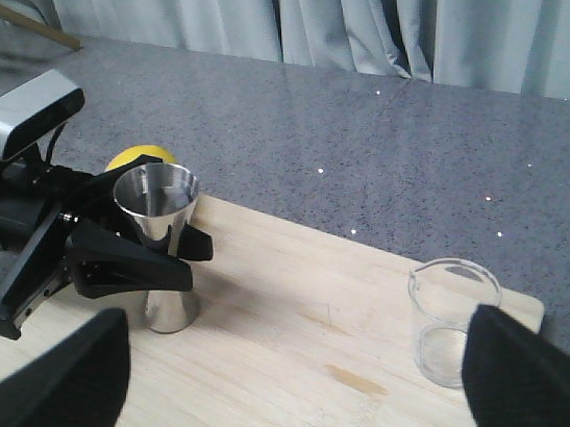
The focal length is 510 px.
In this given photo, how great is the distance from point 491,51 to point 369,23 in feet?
0.503

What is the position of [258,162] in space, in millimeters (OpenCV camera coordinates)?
(-28, -55, 555)

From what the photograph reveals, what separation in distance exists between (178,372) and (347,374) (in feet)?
0.357

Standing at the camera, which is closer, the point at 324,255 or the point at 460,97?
the point at 324,255

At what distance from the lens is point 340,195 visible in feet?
1.607

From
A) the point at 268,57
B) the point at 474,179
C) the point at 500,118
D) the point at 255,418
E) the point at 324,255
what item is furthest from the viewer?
the point at 268,57

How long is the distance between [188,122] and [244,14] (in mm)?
210

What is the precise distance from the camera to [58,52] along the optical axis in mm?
911

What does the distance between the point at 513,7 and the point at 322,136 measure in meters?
0.260

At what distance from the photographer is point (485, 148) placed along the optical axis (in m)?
0.521

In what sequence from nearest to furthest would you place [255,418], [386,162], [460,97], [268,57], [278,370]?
1. [255,418]
2. [278,370]
3. [386,162]
4. [460,97]
5. [268,57]

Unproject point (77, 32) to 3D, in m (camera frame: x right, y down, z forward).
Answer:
(-0.386, -0.337, 0.969)

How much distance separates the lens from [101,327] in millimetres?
103

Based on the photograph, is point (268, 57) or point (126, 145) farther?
point (268, 57)

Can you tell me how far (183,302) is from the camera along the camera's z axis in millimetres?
362

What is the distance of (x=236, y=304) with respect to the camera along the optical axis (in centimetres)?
37.5

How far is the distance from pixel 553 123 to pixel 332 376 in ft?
1.291

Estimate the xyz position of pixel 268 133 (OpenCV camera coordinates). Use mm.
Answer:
(-20, -94, 601)

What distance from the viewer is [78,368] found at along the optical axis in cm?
9.2

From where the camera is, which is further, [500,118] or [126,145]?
[126,145]

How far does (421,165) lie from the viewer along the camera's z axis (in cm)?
51.3

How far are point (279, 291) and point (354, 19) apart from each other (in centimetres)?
42.7

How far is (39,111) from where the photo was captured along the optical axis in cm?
29.7
